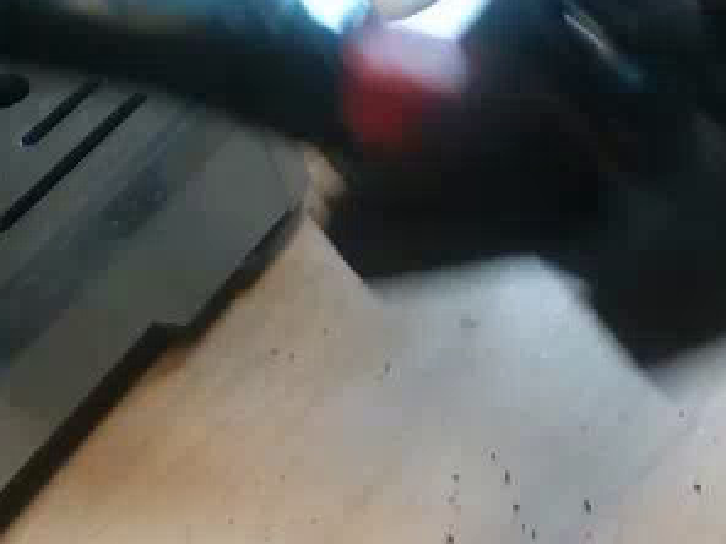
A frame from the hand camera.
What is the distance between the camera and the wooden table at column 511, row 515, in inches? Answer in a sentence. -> The distance from the camera to the wooden table at column 511, row 515 is 14.5 in.
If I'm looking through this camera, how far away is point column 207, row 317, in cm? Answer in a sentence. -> The distance between the lens and point column 207, row 317 is 42.6 cm.
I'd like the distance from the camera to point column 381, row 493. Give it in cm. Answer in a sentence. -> From where the picture was taken, point column 381, row 493 is about 37.5 cm away.
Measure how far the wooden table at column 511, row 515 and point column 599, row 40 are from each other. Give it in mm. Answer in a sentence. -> Taking depth into account, the wooden table at column 511, row 515 and point column 599, row 40 are 166 mm apart.
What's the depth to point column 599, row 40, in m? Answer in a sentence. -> In camera coordinates, point column 599, row 40 has a depth of 0.233 m.
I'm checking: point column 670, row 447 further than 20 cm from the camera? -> Yes.
